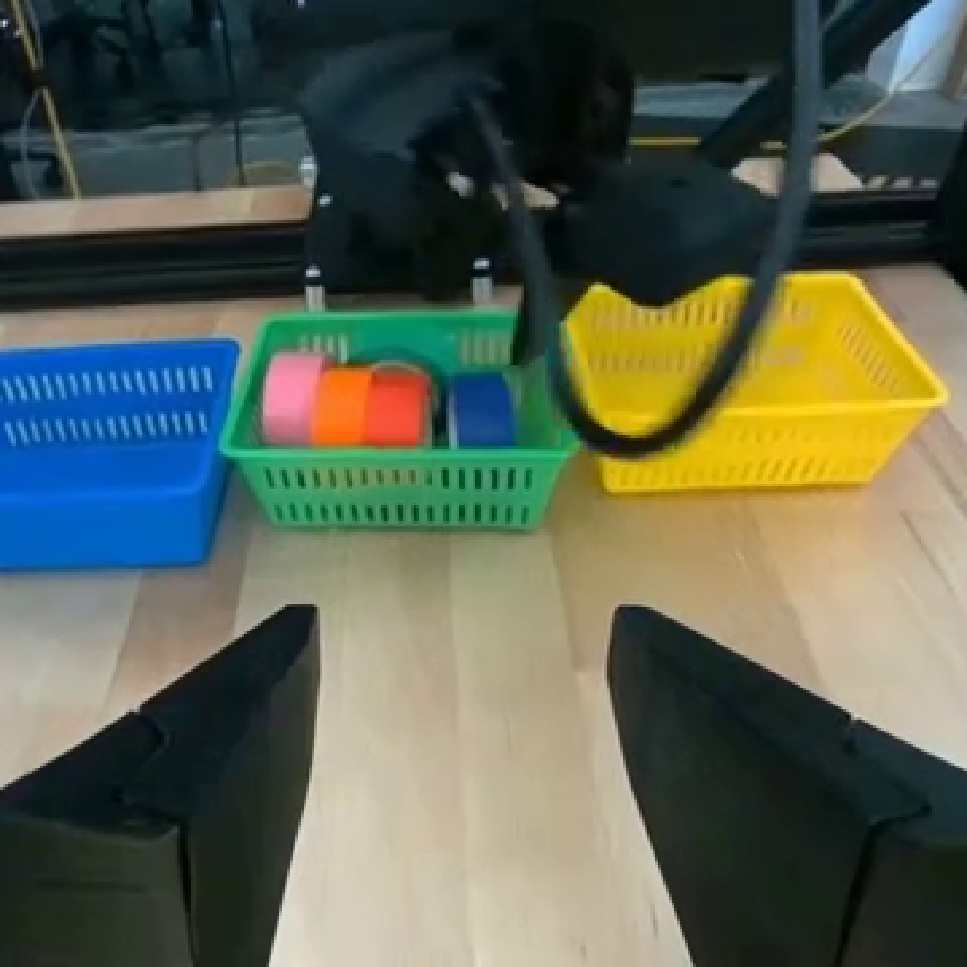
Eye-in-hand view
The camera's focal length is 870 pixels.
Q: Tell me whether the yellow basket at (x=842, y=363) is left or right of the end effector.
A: right
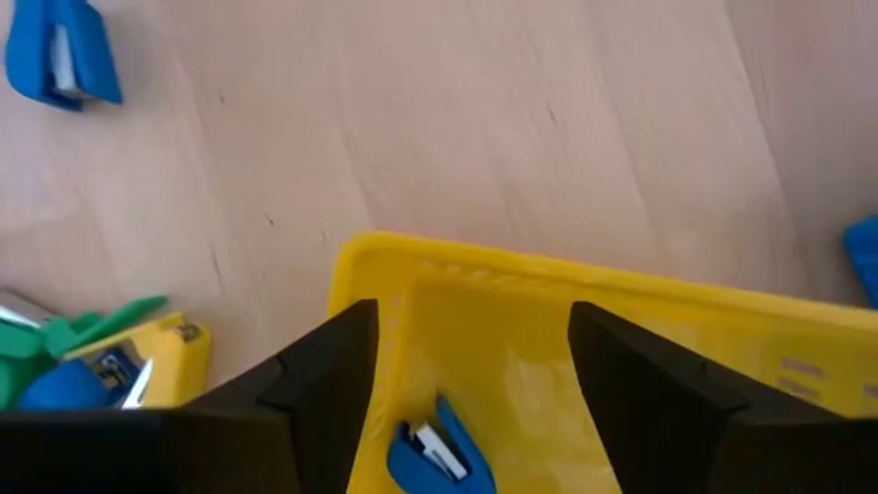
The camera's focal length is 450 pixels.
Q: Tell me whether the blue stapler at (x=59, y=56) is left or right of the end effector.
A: left
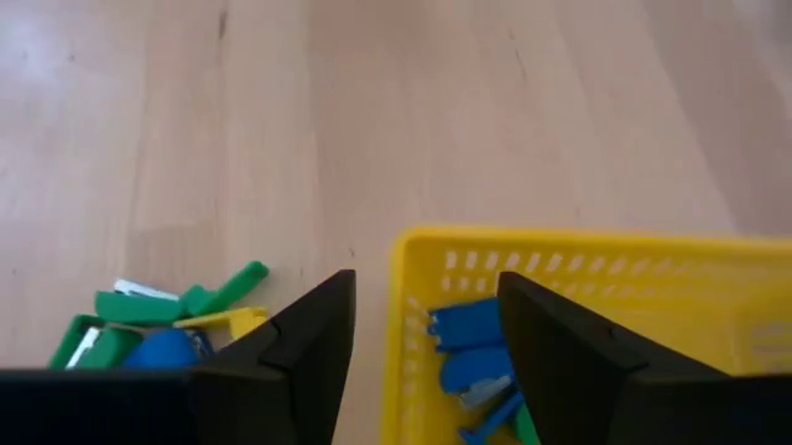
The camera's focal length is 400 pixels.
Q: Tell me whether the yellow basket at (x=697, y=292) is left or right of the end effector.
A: right
